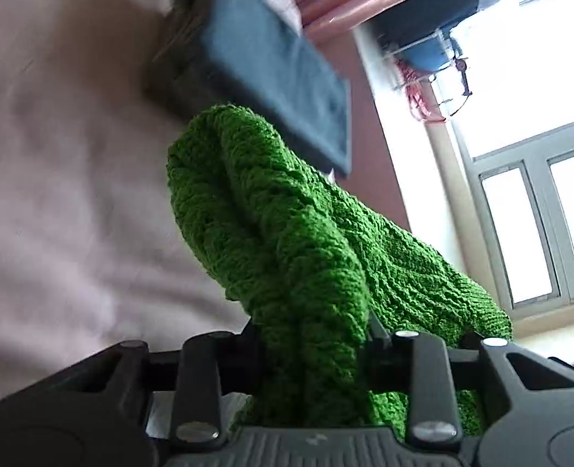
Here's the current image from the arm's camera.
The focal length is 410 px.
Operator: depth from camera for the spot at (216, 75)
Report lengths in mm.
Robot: I'd estimate 411 mm.
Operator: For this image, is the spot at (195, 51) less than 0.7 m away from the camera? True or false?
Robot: true
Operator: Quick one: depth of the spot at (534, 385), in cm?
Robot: I'd estimate 7.2 cm.
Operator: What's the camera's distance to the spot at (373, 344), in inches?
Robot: It's 4.0 in away.
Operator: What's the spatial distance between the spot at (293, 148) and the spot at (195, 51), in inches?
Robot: About 7.9 in apart.
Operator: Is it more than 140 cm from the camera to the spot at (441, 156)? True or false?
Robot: true
